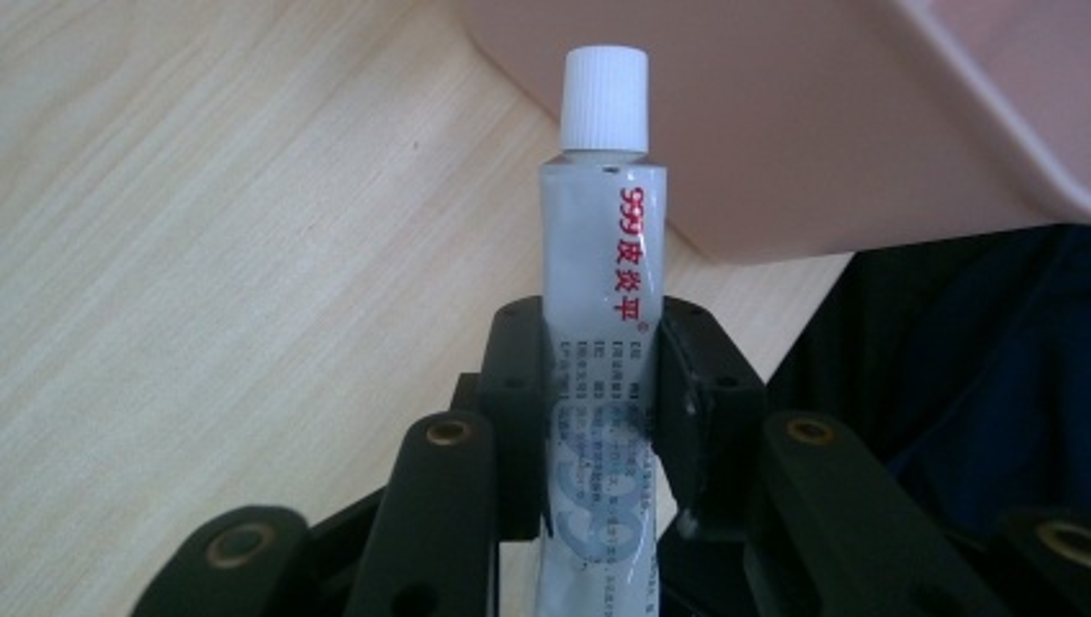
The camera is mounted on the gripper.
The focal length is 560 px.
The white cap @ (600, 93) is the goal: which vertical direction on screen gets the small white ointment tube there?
up

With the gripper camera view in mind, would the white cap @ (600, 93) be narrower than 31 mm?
yep

